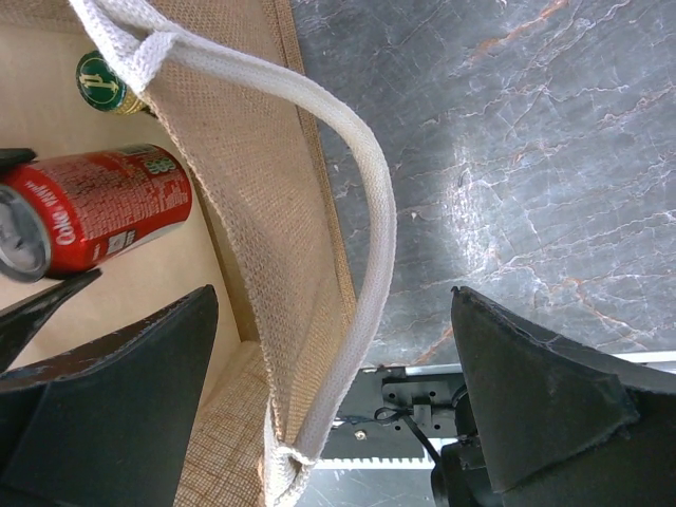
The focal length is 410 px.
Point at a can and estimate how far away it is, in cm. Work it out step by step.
Location: (107, 211)
Endpoints: (85, 153), (100, 263)
Span in the image = √((100 - 85)² + (263 - 153)²) = 111 px
True span ≈ 6.4 cm
Depth = focal length · true span / span in the image = 410 · 6.4 / 111 = 23.6 cm
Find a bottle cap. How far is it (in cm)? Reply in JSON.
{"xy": [101, 83], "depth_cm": 17.5}
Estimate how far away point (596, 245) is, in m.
0.340
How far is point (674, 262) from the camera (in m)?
0.333
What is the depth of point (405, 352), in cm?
40.4
